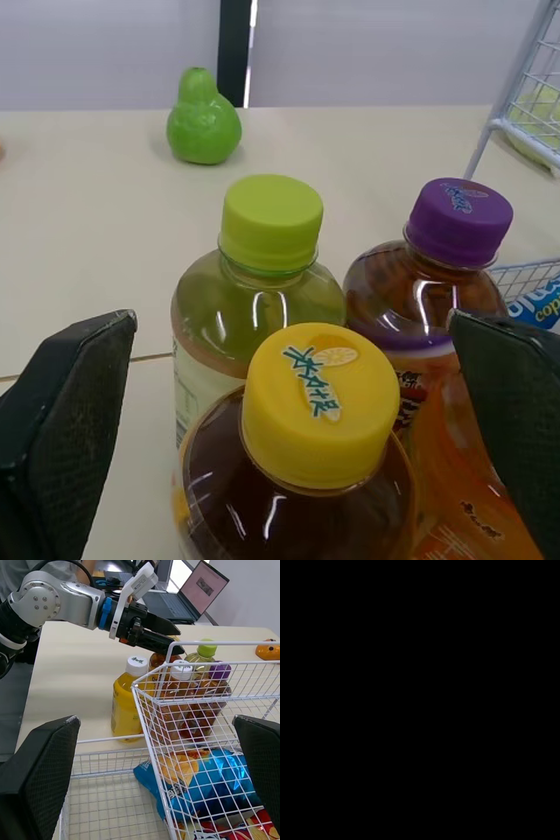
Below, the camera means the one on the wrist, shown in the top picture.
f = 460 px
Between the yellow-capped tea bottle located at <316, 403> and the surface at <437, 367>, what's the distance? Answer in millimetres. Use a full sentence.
The yellow-capped tea bottle located at <316, 403> and the surface at <437, 367> sit about 86 mm from each other.
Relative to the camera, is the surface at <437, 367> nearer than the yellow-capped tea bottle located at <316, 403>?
no
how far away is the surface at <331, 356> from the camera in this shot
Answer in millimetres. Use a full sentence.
In this image, the depth of the surface at <331, 356> is roughly 91 mm.
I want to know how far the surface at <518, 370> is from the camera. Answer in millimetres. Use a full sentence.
The camera's distance to the surface at <518, 370> comes out to 80 mm.
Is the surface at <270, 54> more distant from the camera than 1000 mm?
no
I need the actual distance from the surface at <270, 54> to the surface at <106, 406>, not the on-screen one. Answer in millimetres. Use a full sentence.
The actual distance between the surface at <270, 54> and the surface at <106, 406> is close to 725 mm.
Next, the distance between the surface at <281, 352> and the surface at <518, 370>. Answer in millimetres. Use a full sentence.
The Euclidean distance from the surface at <281, 352> to the surface at <518, 370> measures 42 mm.
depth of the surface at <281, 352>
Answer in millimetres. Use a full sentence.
The surface at <281, 352> appears at a camera distance of 91 mm.
